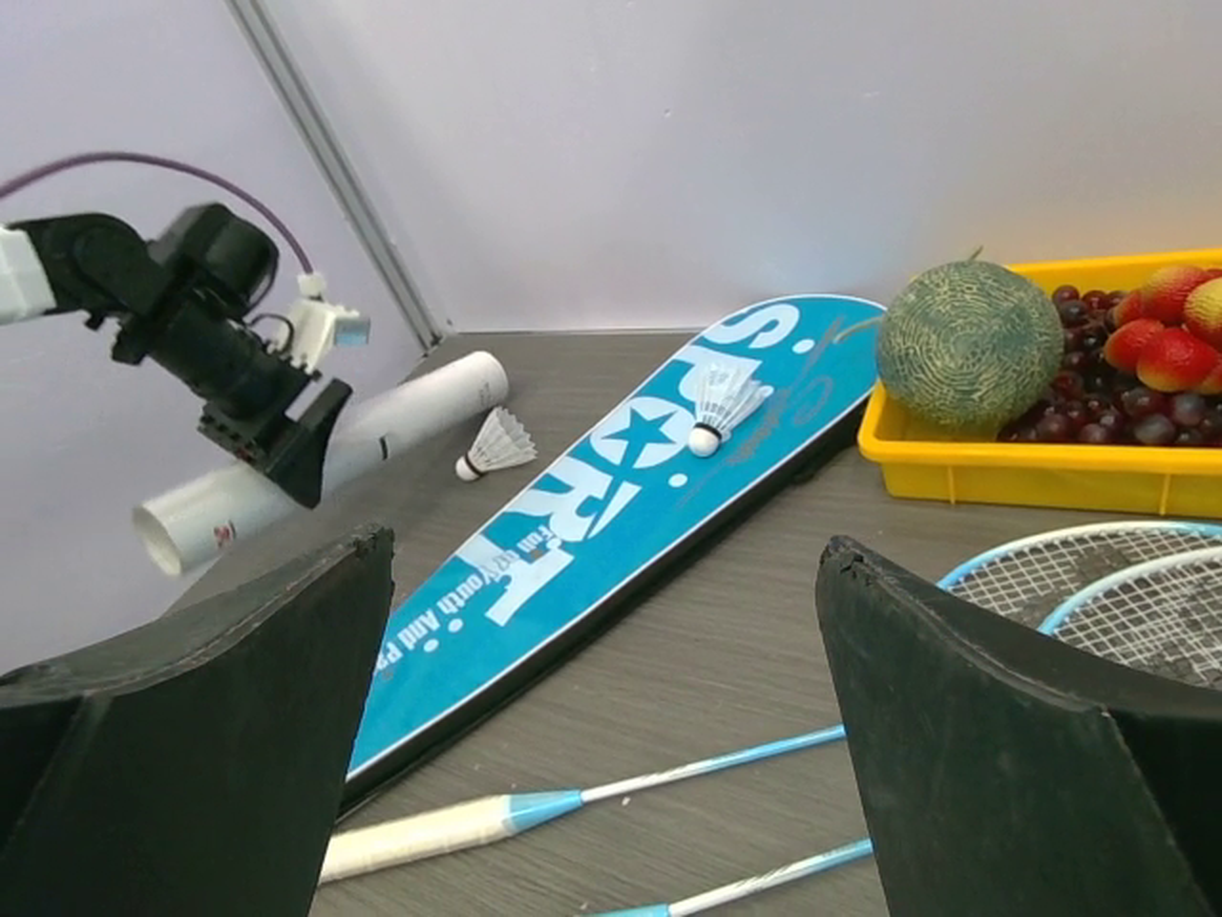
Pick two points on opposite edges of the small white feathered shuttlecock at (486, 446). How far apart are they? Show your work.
Physical size ≈ 7.8 cm
Endpoints: (456, 462), (524, 428)
Size in the image = √((524 − 456)² + (462 − 428)²) = 76 px
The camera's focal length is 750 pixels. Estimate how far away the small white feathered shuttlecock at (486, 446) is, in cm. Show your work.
Depth = focal length × physical size / size in the image = 750 × 7.8 / 76 = 77.0 cm
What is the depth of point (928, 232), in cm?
68.8
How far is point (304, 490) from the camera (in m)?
0.62
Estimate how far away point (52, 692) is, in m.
0.07
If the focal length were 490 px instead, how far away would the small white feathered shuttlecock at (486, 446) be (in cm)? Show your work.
Depth = focal length × physical size / size in the image = 490 × 7.8 / 76 = 50.3 cm
